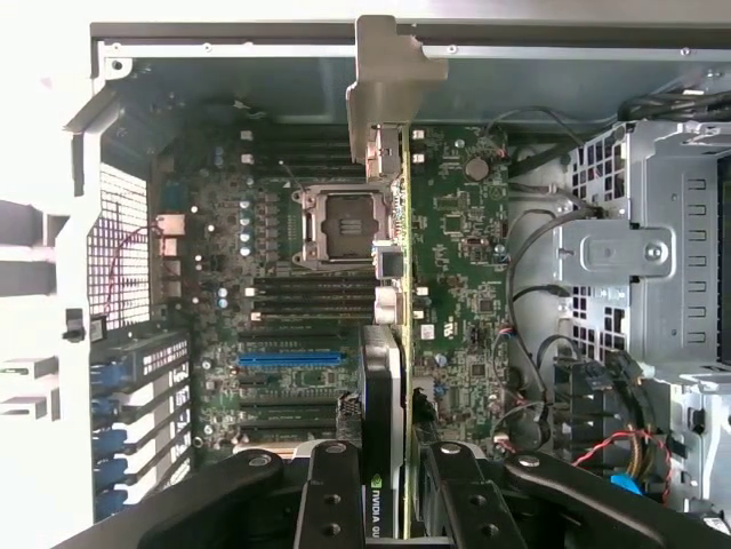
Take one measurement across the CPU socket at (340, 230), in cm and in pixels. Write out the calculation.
Physical size ≈ 7.4 cm
Edges: (340, 184), (340, 268)
Size in pixels = 268 − 184 = 84 px
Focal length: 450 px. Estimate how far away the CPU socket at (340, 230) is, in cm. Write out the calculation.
Distance from the camera = focal length × physical size / size in pixels = 450 × 7.4 / 84 = 39.6 cm
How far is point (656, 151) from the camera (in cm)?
31.1
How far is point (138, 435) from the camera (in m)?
0.299
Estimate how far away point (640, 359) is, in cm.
33.2
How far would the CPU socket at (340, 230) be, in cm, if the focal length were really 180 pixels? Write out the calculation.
Distance from the camera = focal length × physical size / size in pixels = 180 × 7.4 / 84 = 15.9 cm
